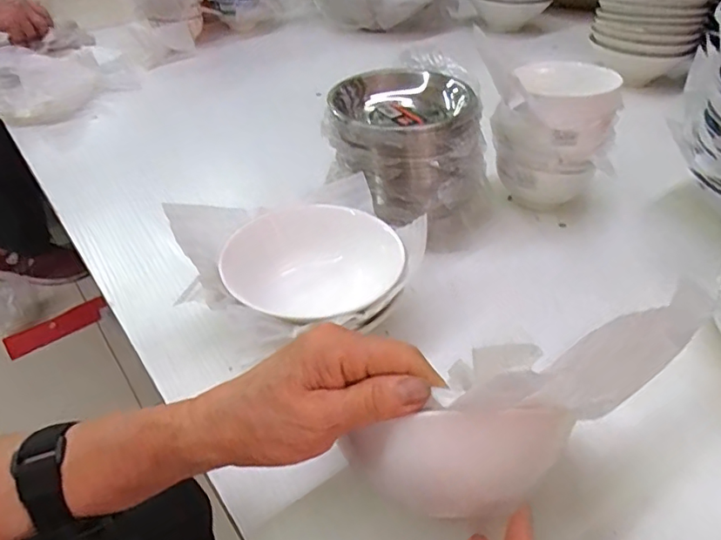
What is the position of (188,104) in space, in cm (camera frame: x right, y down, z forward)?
(-35.1, -33.9, 107.6)

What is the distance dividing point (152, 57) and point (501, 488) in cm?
107.9

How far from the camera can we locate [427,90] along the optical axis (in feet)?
1.917

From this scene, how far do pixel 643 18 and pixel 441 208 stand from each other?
2.043 feet

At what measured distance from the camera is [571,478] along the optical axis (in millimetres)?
367

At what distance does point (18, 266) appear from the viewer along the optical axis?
1304 millimetres

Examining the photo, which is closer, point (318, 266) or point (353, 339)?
point (353, 339)

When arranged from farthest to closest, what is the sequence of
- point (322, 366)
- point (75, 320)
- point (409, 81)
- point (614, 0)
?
point (75, 320), point (614, 0), point (409, 81), point (322, 366)

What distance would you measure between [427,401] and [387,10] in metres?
1.098

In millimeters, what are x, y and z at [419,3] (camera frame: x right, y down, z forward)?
(132, -597, 1184)

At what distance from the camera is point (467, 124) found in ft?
1.714

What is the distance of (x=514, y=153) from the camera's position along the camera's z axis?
1.938ft

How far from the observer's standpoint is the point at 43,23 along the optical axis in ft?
3.357

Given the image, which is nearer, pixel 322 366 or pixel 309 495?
pixel 322 366

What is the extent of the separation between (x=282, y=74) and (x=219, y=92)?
0.156 m

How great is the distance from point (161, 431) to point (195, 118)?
37.87 inches

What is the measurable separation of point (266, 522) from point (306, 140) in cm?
106.7

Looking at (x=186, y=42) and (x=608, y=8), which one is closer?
(x=608, y=8)

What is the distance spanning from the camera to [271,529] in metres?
0.351

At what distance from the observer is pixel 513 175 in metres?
0.602

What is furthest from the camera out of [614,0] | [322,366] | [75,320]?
[75,320]

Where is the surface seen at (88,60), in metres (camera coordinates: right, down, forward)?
(-0.534, -0.411, 1.035)

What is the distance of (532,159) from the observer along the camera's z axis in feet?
1.879
